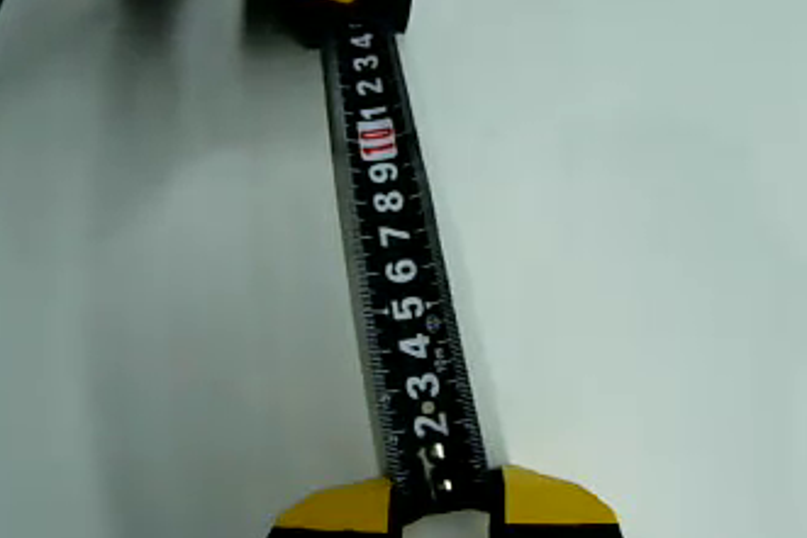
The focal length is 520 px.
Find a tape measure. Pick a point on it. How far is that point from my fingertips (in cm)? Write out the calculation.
Where the fingertips would meet: pixel (461, 449), depth ~ 12.5 cm
Tape measure: pixel (410, 346), depth ~ 11.4 cm
Ahead = object depth - fingertip depth = 11.4 - 12.5 = -1.1 cm
Right of the fingertips ~ -1.2 cm
Down from the fingertips ~ -3.2 cm
Straight-line distance = sqrt(ahead**2 + right**2 + down**2) = sqrt((-1.1)**2 + (-1.2)**2 + (-3.2)**2) = 3.6 cm
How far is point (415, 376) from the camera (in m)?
0.112
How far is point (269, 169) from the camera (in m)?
0.153
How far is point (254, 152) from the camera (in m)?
0.155
